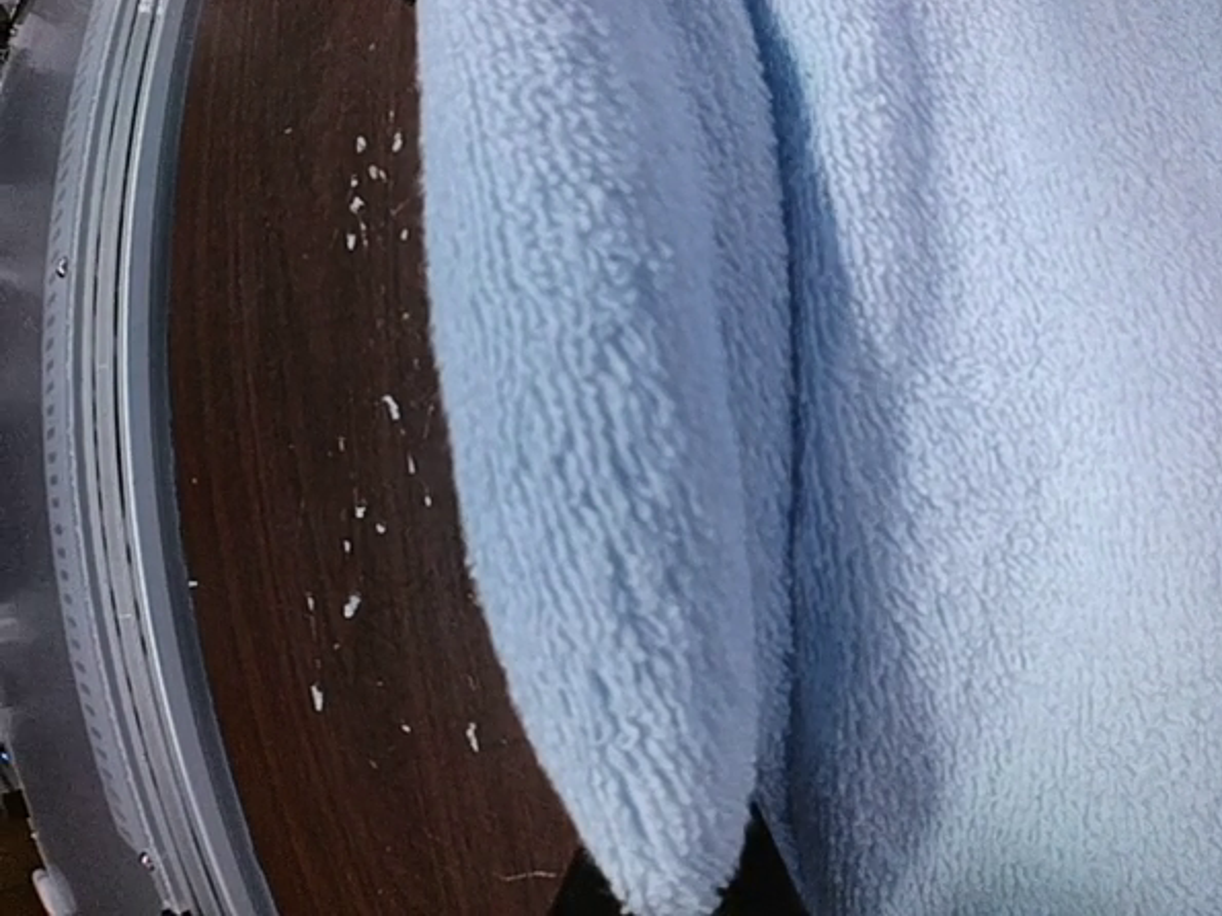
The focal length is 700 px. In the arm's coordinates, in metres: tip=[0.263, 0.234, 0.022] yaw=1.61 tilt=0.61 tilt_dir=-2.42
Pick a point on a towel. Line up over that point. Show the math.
Towel: pixel (873, 259)
Spot straight below the gripper: (715, 752)
Gap right in the image ~ 0.029 m
Gap up in the image ~ 0.072 m
Image right, in the arm's axes = (cos(yaw), sin(yaw)) = (cos(1.61), sin(1.61)) = (-0.039, 0.999)
Image up, in the arm's axes = (-sin(yaw), cos(yaw)) = (-0.999, -0.039)
Move = gap right * image right + gap up * image up = 0.029 * (-0.039, 0.999) + 0.072 * (-0.999, -0.039) = (-0.073, 0.026) m
New position = tip + move = (0.263, 0.234) + (-0.073, 0.026) = (0.190, 0.260) m
Length of the move = sqrt((-0.073)**2 + 0.026**2) = 0.077 m
Lined up already (within 0.02 m)? 0.077 >= 0.02, so no
